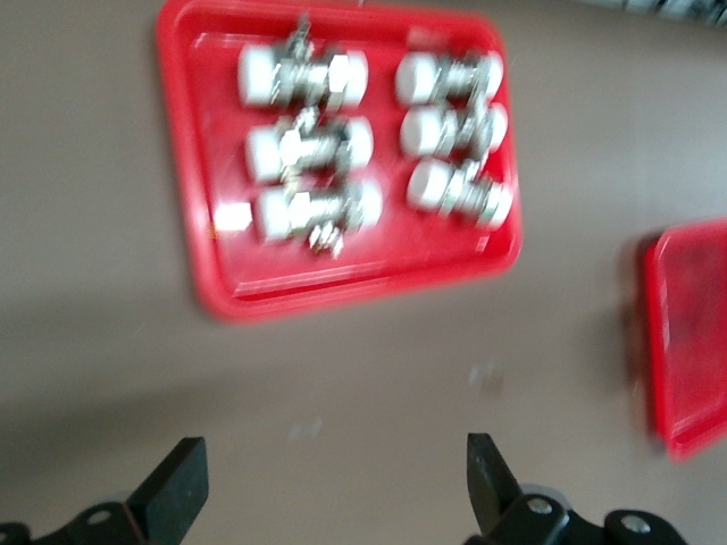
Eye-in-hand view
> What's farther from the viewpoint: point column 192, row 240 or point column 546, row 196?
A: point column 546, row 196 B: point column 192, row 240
A: point column 546, row 196
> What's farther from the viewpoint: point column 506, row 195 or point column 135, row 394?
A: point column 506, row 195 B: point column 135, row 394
A: point column 506, row 195
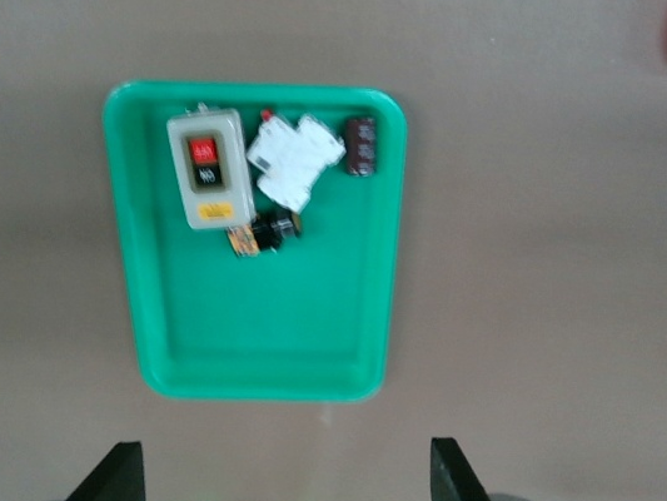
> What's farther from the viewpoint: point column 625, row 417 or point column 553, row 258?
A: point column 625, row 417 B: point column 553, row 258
A: point column 625, row 417
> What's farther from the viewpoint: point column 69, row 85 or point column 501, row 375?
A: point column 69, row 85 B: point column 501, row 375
B: point column 501, row 375
